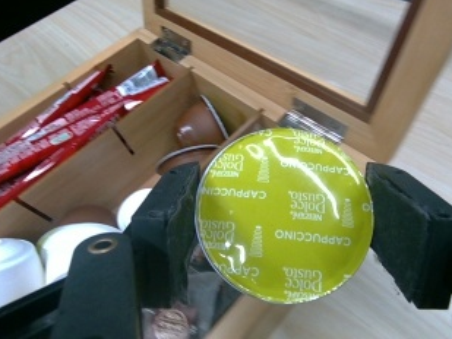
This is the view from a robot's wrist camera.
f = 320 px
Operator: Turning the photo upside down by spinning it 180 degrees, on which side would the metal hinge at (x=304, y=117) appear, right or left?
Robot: left
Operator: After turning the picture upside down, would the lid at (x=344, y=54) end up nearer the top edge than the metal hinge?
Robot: no
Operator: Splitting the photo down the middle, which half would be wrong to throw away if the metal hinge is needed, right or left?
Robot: right
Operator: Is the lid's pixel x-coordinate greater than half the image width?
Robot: yes
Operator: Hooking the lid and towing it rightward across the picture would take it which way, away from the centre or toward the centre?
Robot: away from the centre
